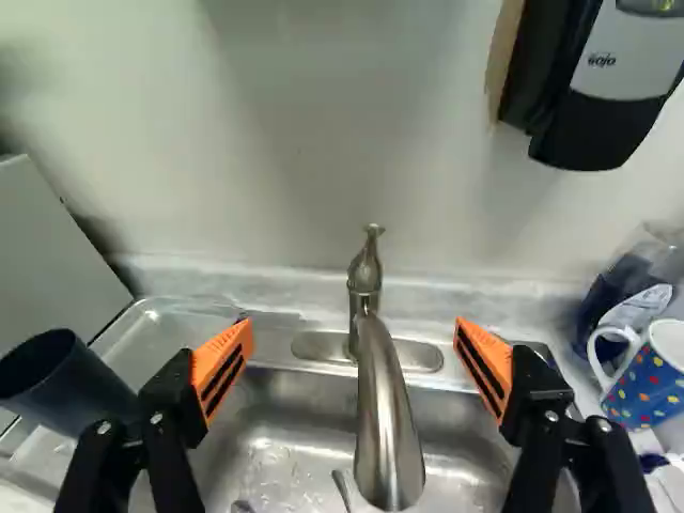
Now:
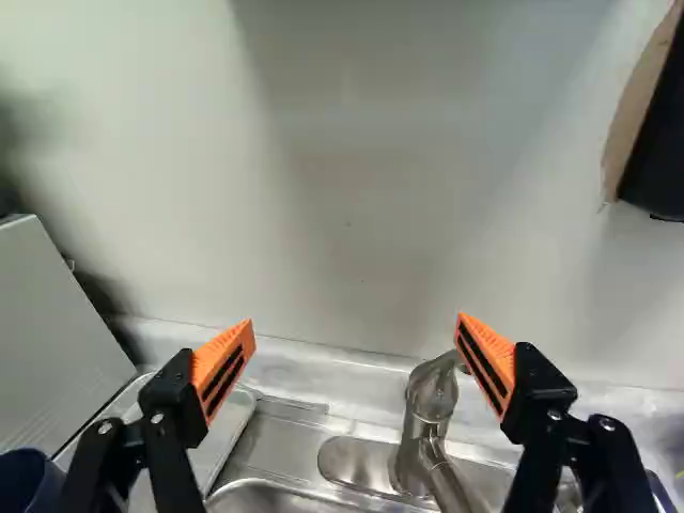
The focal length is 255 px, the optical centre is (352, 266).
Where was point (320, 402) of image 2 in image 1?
[292, 311]
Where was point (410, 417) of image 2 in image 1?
[352, 298]
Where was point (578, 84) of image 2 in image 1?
[460, 24]
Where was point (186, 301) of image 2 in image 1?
[170, 234]
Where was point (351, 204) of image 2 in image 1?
[299, 134]
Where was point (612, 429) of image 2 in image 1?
on the gripper
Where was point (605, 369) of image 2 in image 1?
[507, 266]
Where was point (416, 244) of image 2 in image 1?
[354, 167]
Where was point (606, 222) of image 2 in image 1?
[492, 141]
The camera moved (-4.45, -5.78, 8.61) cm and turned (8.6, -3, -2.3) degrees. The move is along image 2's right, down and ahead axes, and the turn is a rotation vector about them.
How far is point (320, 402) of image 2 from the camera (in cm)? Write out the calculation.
Match in image 1: (292, 311)
Lens distortion: small
With the camera's turn undone = (292, 311) rotated by (-8.6, 3, 2.3) degrees = (301, 349)
Shift in y = 349 - 402 = -53 px
Pixels from centre = 349 - 266 = 83 px
Depth = (focal length · move down - pixels from centre · move ahead) / shift = (255 · (-5.78) - 83 · 8.61) / (-53) = (-1473.9 - 714.63) / (-53) = -2188.53 / (-53) = 41.3 cm
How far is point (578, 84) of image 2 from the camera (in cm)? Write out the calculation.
Match in image 1: (460, 24)
Lens distortion: too large to triangulate
Estimated depth ≈ 19.2 cm
